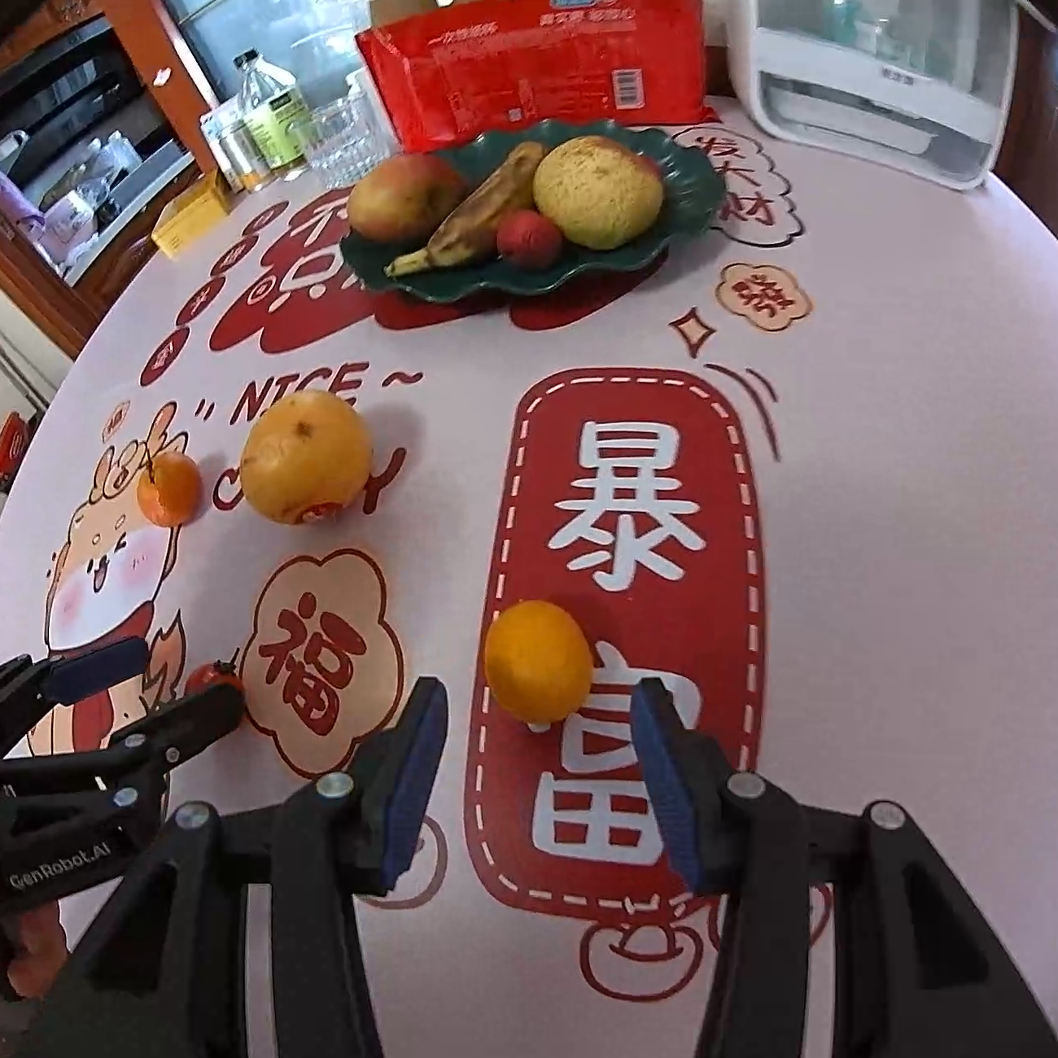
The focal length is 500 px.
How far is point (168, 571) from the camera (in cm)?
21.1
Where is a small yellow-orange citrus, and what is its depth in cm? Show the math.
Pixel: (538, 662)
Edges: (509, 607), (565, 719)
Size in the image = sqrt((565 - 509)^2 + (719 - 607)^2) = 125 px
Actual size ≈ 3.7 cm
Distance from the camera = focal length * actual size / size in the image = 500 * 3.7 / 125 = 14.8 cm
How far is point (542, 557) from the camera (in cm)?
17.6
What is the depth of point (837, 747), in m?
0.133
